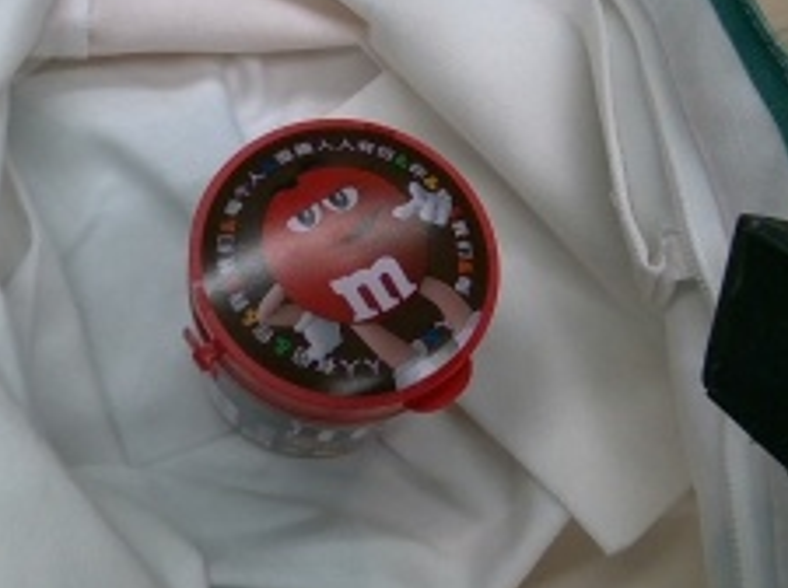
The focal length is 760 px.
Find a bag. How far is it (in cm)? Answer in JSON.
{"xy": [50, 19], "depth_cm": 23.1}
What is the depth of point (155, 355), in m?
0.227
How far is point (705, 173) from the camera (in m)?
0.173
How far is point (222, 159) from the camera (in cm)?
24.2
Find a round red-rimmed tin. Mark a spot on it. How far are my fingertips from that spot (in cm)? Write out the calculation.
Where the fingertips would meet: at (351, 252), depth ≈ 11.2 cm
Round red-rimmed tin: at (341, 239), depth ≈ 15.5 cm
Forward = object depth − fingertip depth = 15.5 − 11.2 = 4.3 cm
Right of the fingertips ≈ 0.2 cm
Down from the fingertips ≈ -0.2 cm
Total distance = √(forward² + right² + down²) = √(4.3² + 0.2² + (-0.2)²) = 4.3 cm
